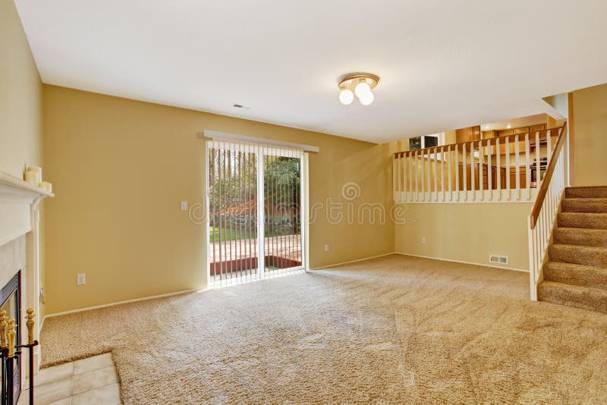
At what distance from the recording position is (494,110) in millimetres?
4023

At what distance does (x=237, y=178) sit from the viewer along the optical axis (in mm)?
4223

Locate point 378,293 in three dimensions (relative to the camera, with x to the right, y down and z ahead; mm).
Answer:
(952, 1143, 3725)

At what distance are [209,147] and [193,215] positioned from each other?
3.10ft

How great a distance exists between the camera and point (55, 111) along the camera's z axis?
305 cm

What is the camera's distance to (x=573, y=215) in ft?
12.9

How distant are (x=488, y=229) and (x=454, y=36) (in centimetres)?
412

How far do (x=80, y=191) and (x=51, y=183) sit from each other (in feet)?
0.82

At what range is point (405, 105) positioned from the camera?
384 centimetres

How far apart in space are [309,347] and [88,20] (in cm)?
286

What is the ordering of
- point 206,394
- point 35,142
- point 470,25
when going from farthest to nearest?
point 35,142, point 470,25, point 206,394

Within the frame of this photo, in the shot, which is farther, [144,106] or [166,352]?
[144,106]

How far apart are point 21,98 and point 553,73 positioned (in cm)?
456

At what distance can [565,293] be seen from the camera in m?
3.19

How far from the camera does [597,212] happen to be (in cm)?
399

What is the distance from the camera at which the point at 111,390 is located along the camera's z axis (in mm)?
1872

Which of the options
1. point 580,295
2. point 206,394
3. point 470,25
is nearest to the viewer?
point 206,394

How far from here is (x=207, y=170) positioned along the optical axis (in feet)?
13.1

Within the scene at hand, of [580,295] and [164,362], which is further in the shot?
[580,295]

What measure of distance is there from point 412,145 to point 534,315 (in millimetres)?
5012

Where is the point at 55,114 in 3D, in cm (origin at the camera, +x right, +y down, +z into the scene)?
(-257, -91, 305)

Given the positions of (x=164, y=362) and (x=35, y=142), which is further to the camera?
(x=35, y=142)

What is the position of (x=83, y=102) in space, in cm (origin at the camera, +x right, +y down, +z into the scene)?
(-239, -109, 321)
